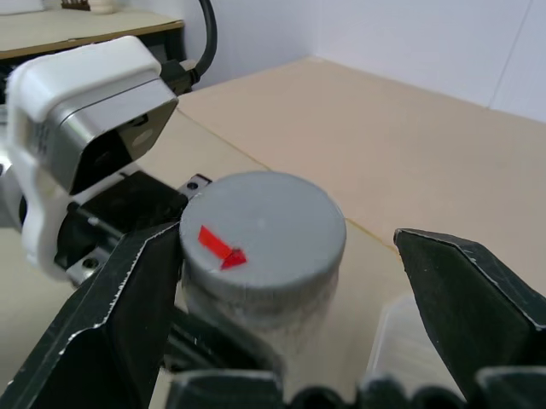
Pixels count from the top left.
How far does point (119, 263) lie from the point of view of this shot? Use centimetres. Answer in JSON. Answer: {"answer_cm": 6.8}
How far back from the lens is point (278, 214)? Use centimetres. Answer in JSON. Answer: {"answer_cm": 9.8}
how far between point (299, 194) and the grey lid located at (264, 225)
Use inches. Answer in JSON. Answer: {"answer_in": 0.6}
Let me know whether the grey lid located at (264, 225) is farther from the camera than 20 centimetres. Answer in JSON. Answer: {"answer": false}
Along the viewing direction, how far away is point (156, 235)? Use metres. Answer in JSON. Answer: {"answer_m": 0.078}
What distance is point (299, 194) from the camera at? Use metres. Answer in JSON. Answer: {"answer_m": 0.102}
